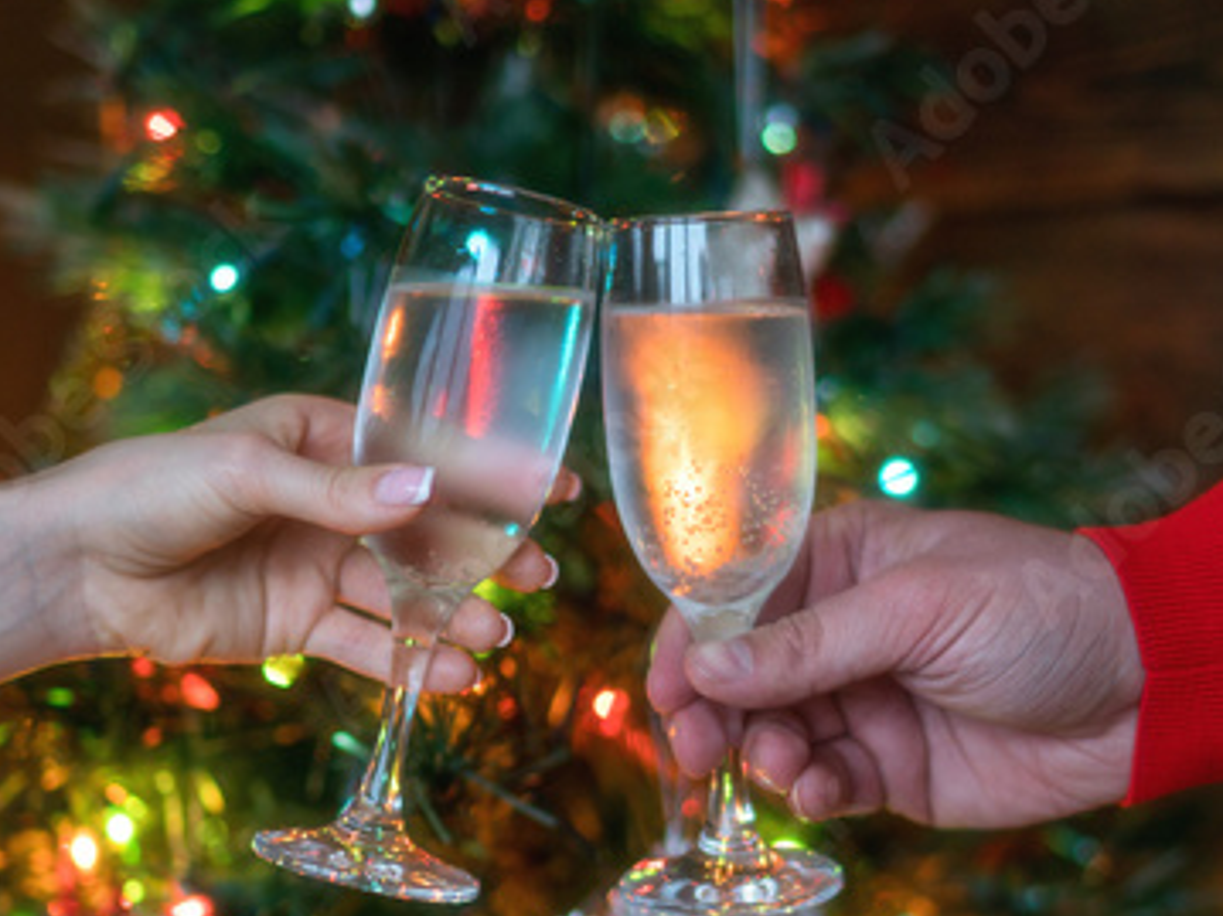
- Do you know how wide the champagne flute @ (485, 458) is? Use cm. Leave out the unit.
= 5.3
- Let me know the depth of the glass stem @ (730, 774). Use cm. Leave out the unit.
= 66.3
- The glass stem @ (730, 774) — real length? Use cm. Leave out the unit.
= 7.3
